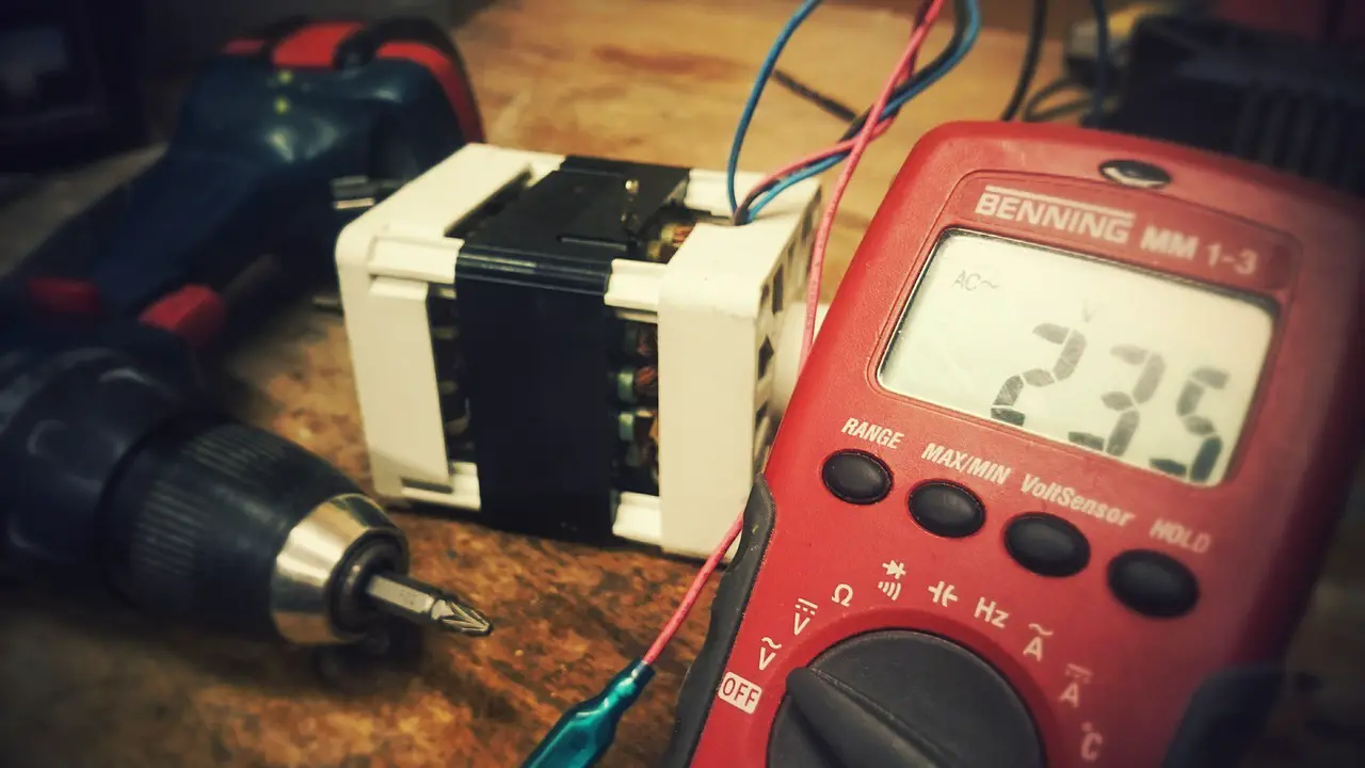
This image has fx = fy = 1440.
1. How far from the camera would you say pixel column 96, row 409 is?
A: 14.6cm
B: 45.5cm
C: 25.8cm
D: 8.2cm
C
2. Tell which is farther away: pixel column 1360, row 228 or the white plastic housing near column 669, row 297.
A: the white plastic housing near column 669, row 297
B: pixel column 1360, row 228
A
3. depth of the electrical component on bench near column 575, row 341
A: 27.4cm
B: 55.7cm
C: 39.1cm
A
